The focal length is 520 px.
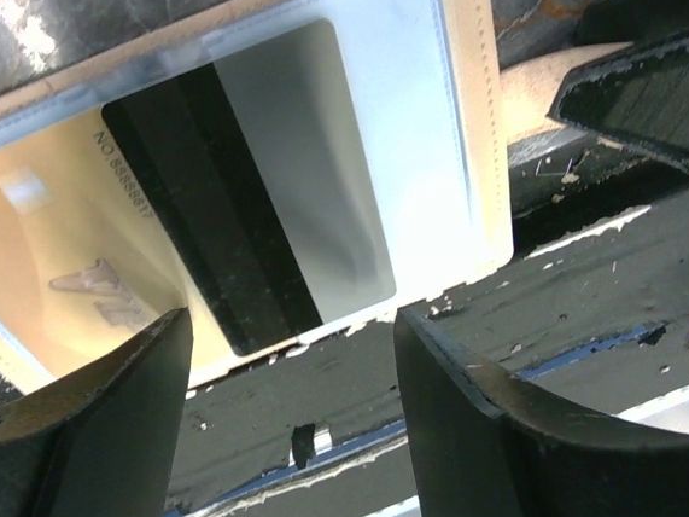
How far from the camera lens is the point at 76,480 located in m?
0.07

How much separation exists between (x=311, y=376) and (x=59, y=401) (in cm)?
11.4

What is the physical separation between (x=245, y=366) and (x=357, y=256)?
0.185 feet

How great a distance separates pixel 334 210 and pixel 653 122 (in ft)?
0.25

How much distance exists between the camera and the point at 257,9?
4.58 inches

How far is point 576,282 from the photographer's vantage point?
0.645ft

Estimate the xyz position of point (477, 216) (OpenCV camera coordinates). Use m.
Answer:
(0.040, -0.013, 0.163)

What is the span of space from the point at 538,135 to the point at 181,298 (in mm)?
115

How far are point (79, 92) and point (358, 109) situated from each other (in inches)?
2.65

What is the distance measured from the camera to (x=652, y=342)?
225 mm

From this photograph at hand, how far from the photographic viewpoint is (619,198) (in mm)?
184

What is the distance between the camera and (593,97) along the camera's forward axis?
0.12 metres

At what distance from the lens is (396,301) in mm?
175

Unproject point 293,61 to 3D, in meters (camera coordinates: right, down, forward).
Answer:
(-0.012, -0.047, 0.123)

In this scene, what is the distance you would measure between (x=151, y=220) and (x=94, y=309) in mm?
35

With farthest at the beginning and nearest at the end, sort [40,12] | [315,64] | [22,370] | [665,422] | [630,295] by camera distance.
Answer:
[665,422], [630,295], [22,370], [315,64], [40,12]

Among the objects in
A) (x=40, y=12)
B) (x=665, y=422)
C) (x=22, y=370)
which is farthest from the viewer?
(x=665, y=422)

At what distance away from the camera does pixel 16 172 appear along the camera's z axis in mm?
119

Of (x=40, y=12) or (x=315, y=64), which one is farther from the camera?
(x=315, y=64)

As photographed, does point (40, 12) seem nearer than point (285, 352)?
Yes

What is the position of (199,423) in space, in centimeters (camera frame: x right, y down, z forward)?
(-5.3, 6.0, 18.6)

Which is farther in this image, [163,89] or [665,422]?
[665,422]

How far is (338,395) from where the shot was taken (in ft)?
0.65
